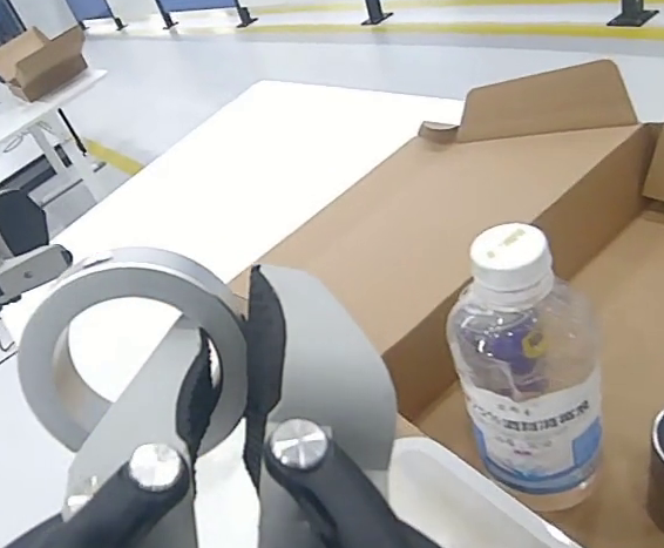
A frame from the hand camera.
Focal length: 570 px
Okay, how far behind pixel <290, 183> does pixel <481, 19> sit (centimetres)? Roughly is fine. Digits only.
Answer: 220
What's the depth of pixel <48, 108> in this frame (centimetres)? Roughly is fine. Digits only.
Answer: 222
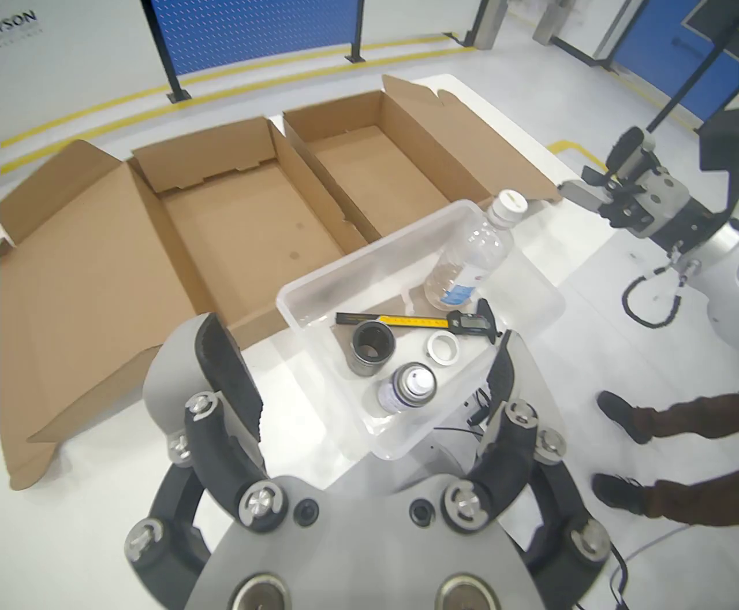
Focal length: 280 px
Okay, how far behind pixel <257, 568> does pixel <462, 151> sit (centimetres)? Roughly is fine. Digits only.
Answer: 44
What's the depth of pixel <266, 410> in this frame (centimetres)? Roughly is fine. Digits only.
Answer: 32
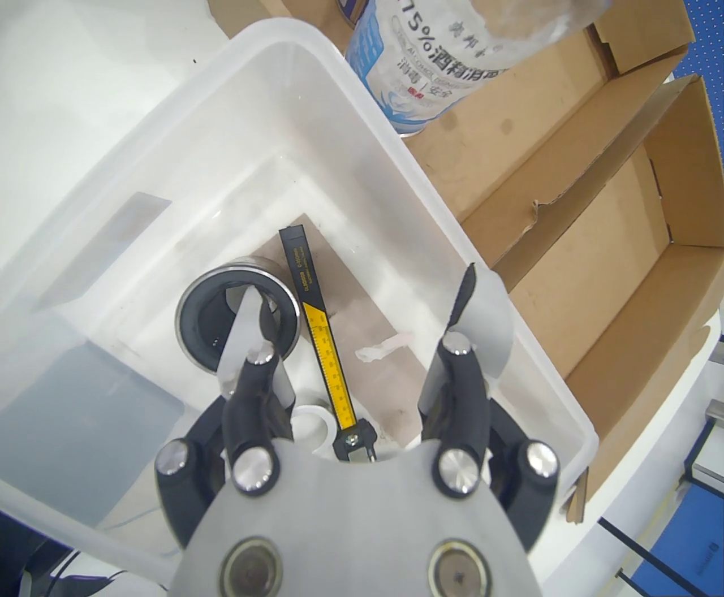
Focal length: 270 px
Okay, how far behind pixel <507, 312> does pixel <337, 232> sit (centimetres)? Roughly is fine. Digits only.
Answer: 10
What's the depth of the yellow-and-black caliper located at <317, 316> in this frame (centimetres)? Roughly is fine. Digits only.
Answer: 19
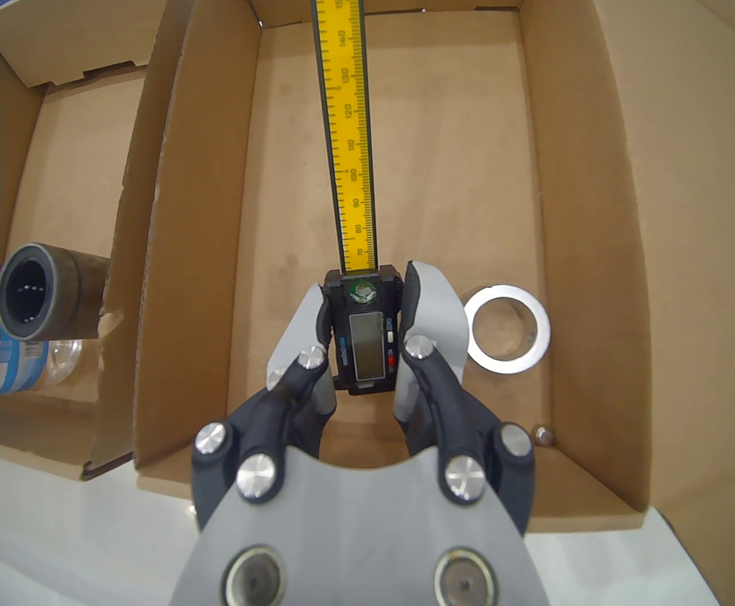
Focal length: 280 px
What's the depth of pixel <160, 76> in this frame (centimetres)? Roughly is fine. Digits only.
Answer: 14
